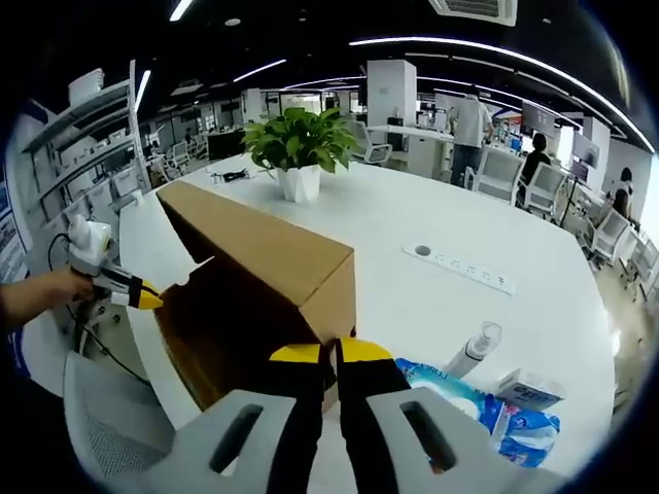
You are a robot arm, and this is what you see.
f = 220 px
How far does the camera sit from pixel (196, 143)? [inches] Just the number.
207.8
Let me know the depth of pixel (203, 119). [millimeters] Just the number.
5122
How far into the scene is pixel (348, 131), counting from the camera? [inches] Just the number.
25.5
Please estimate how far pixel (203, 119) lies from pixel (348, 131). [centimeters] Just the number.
696.5
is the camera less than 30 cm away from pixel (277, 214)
no
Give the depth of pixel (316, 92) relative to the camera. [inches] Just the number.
223.0
